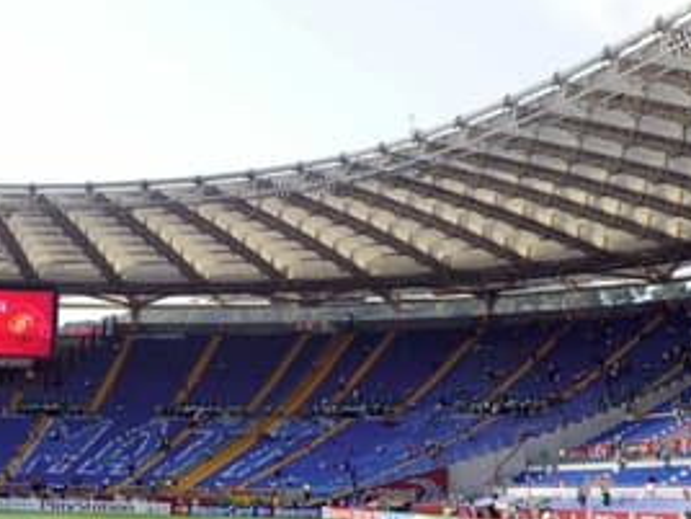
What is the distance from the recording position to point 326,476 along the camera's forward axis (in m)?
69.6

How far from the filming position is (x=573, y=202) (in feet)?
184

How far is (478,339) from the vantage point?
7662cm

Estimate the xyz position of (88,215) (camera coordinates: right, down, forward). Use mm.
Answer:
(-12082, -2062, 65927)

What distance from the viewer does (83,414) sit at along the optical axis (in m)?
77.3

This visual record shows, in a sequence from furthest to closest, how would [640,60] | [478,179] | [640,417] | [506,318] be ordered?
[506,318], [640,417], [478,179], [640,60]

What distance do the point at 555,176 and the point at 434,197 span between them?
23.4 feet

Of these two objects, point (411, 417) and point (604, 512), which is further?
point (411, 417)

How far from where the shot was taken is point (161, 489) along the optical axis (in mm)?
70459

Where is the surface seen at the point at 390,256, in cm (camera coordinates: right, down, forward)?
(209, -13, 6702)

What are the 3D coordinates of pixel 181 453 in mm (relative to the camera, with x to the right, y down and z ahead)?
(-8549, 10054, 73356)

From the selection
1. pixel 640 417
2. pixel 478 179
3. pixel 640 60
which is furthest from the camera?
pixel 640 417

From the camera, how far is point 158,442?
74529 mm

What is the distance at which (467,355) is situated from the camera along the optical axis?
75842mm

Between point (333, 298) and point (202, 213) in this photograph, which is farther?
point (333, 298)

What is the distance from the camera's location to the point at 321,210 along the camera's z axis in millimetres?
61443

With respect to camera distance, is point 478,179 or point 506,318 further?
point 506,318

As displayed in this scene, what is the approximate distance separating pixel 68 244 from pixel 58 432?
11.5m

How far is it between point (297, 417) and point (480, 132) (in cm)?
3028

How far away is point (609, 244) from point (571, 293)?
547 inches

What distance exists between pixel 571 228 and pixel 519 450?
11.8 metres

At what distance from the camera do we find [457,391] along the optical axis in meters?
73.5

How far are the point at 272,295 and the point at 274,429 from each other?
7.50 m
